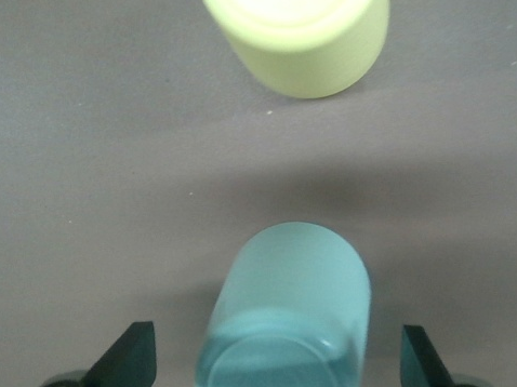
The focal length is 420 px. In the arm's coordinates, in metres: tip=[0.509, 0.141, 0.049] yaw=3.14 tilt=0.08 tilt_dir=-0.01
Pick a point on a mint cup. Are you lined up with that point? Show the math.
Mint cup: pixel (286, 338)
Where the gripper would land: (282, 335)
Offset right in the picture ≈ 0.006 m
Offset up in the picture ≈ 0.015 m
Picture right, in the arm's axes = (cos(yaw), sin(yaw)) = (cos(3.14), sin(3.14)) = (-1.000, 0.002)
Picture up, in the arm's axes = (-sin(yaw), cos(yaw)) = (-0.002, -1.000)
Move = offset right × picture right + offset up × picture up = 0.006 × (-1.000, 0.002) + 0.015 × (-0.002, -1.000) = (-0.006, -0.015) m
Target = tip + move = (0.509, 0.141) + (-0.006, -0.015) = (0.503, 0.126) m
Distance to move = √((-0.006)² + (-0.015)²) = 0.016 m
Lined up (within 0.02 m)? 0.016 < 0.02, so yes
